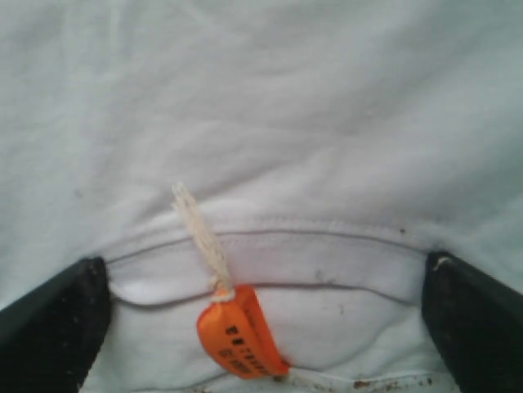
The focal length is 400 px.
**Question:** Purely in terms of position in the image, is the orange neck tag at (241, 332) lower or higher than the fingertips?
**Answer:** lower

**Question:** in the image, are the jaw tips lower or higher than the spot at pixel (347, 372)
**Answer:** higher

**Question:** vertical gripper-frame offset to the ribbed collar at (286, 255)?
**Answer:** 0.008 meters up

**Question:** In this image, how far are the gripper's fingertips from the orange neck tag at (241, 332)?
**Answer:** 0.021 meters

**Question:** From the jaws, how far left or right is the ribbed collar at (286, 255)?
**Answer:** 0.006 meters right

